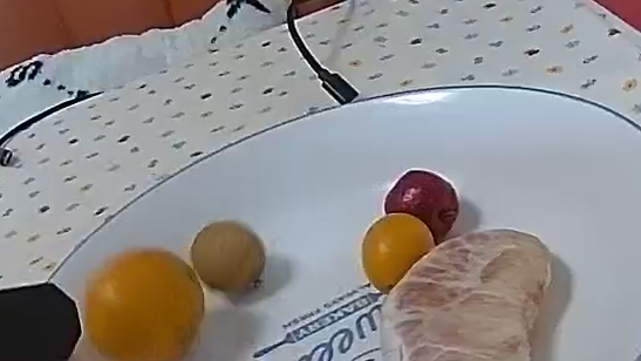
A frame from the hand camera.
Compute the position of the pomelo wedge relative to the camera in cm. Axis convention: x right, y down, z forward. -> (3.7, 3.8, 23.0)
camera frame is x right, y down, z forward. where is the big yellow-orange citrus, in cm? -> (-5.7, 3.8, 25.2)
